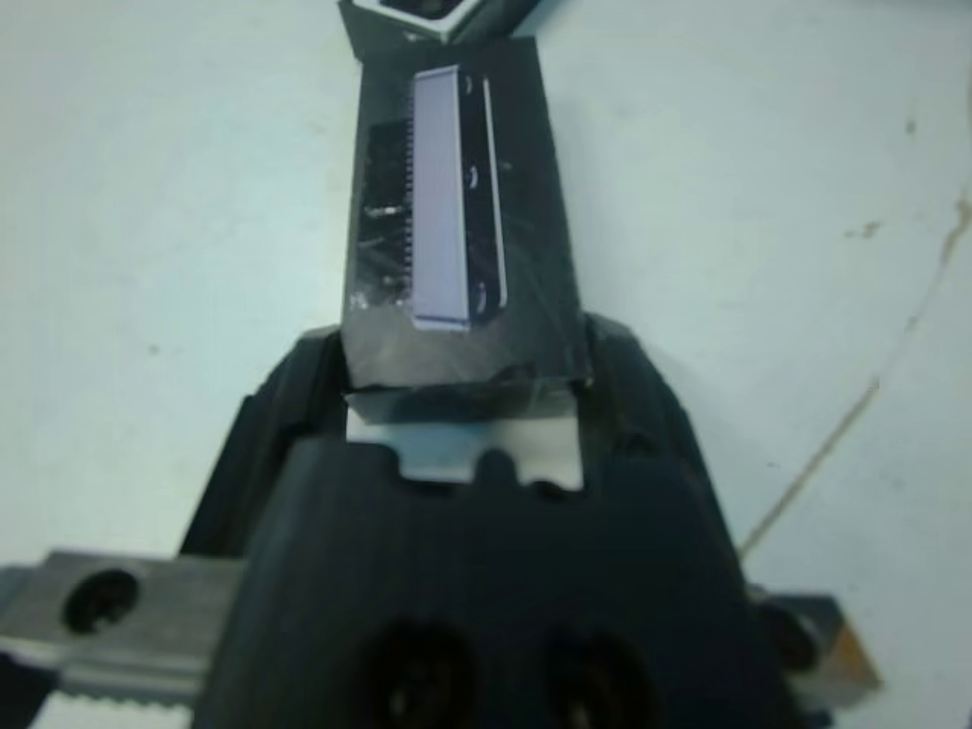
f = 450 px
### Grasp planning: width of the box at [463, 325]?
Around 5.2 centimeters across.

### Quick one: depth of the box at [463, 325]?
9.9 centimeters, roughly.

